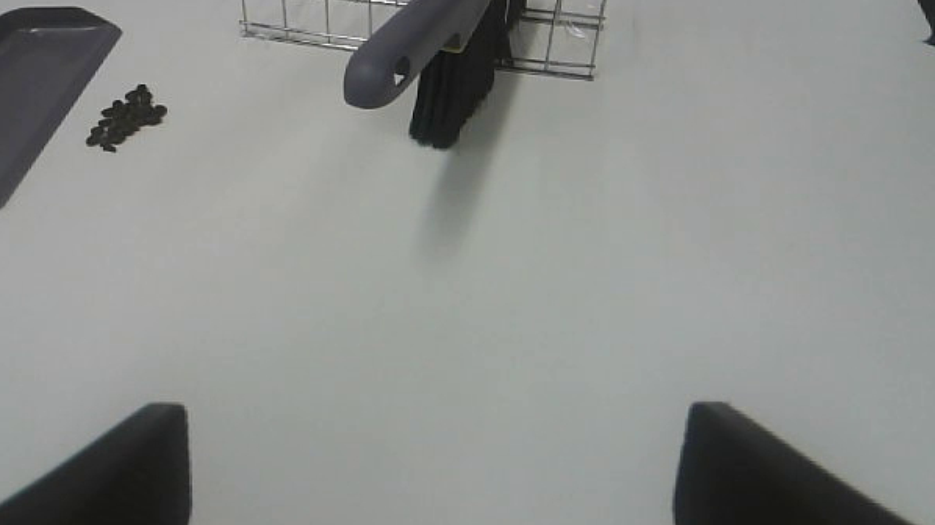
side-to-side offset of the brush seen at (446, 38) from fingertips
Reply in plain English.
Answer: 0.015 m to the right, approximately.
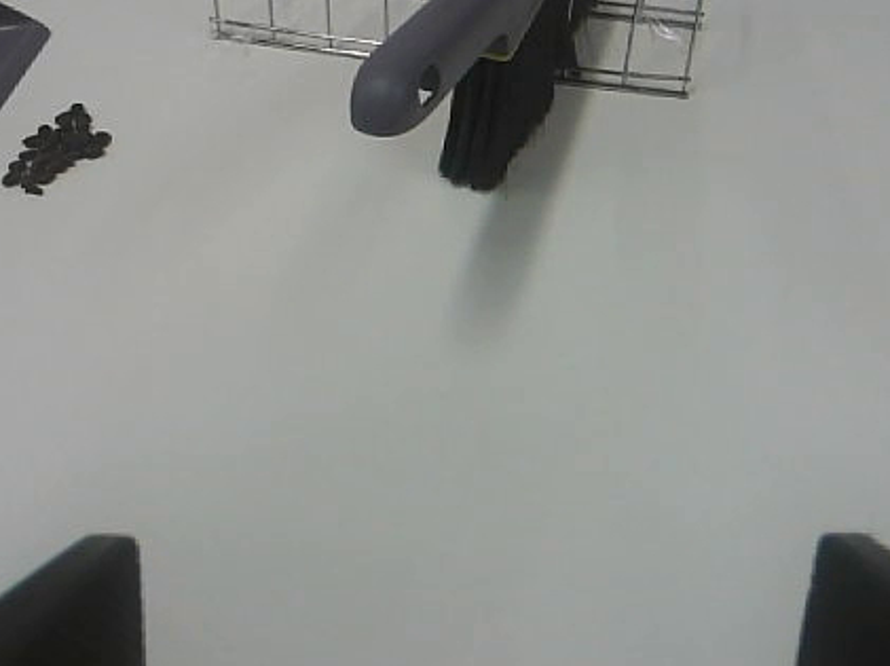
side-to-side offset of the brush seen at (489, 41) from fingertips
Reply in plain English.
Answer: 0.015 m to the right, approximately.
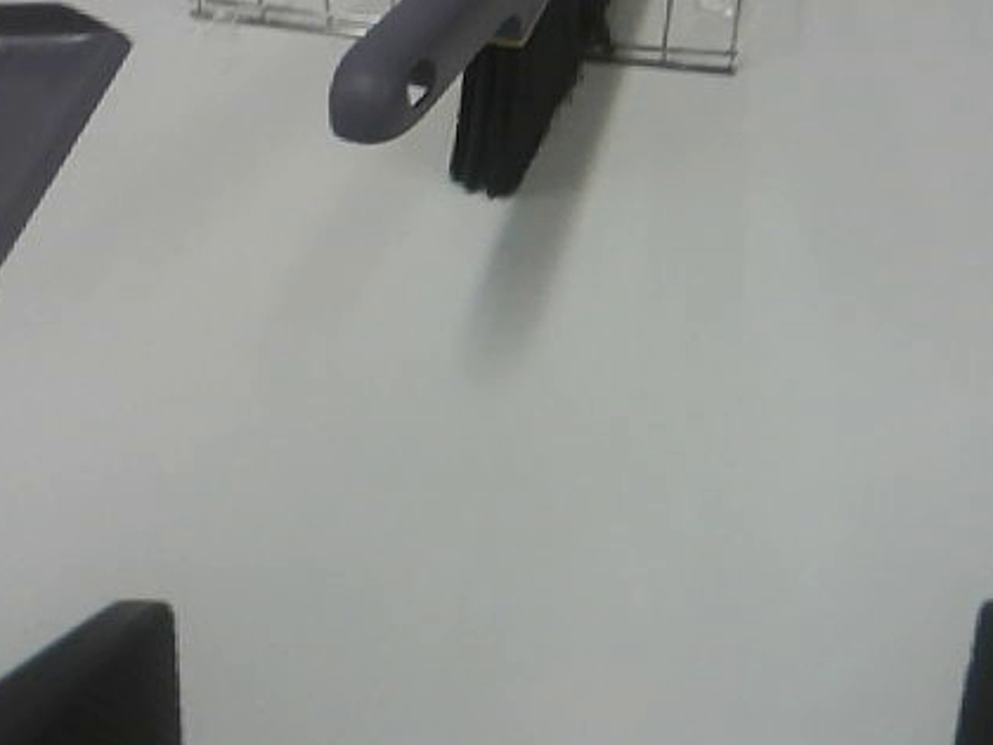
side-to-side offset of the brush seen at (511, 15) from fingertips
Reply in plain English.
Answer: 0.016 m to the left, approximately.
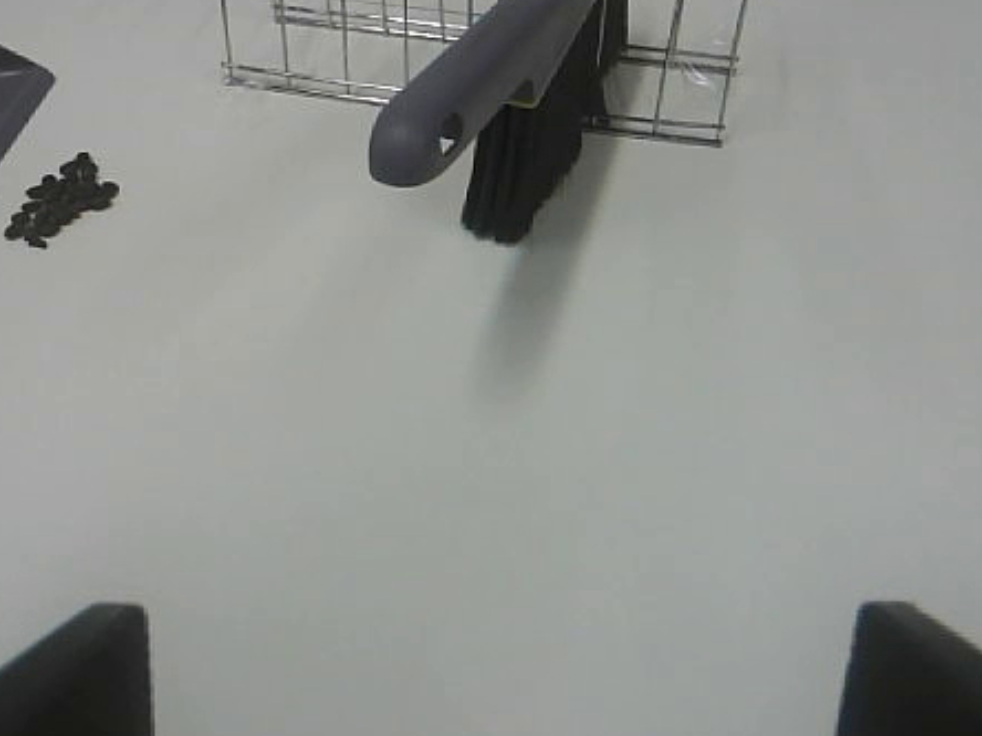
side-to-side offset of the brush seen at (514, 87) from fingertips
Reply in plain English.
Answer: 0.015 m to the right, approximately.
